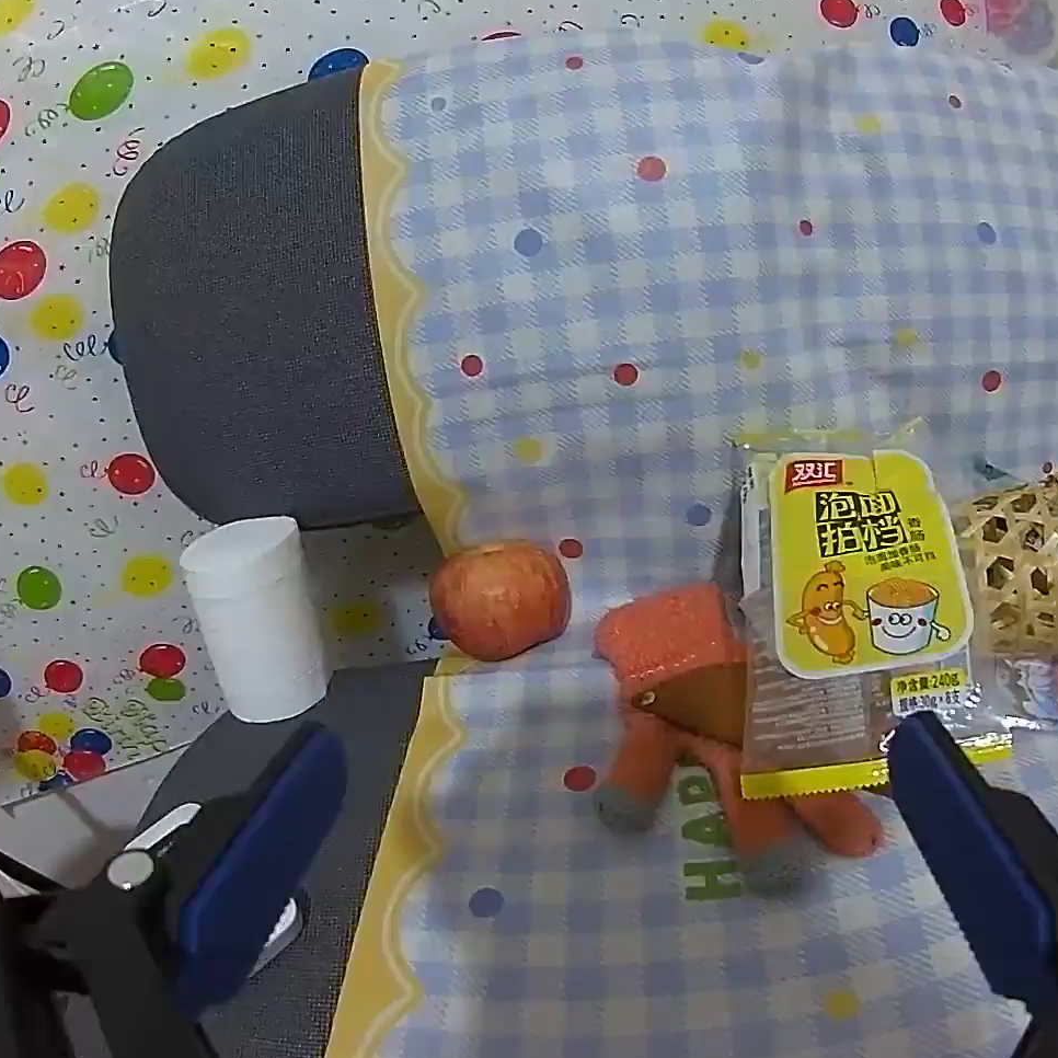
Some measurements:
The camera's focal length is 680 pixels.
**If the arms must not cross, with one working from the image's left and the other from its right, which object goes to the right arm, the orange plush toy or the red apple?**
The orange plush toy.

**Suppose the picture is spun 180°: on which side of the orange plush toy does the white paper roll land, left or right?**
Right.

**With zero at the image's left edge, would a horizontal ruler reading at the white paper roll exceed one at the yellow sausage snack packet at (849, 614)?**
No.

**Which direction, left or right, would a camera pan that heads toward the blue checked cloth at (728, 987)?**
Right.

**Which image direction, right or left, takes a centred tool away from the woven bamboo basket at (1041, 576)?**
Left.

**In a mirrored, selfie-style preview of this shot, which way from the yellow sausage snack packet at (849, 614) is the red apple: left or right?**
Right.

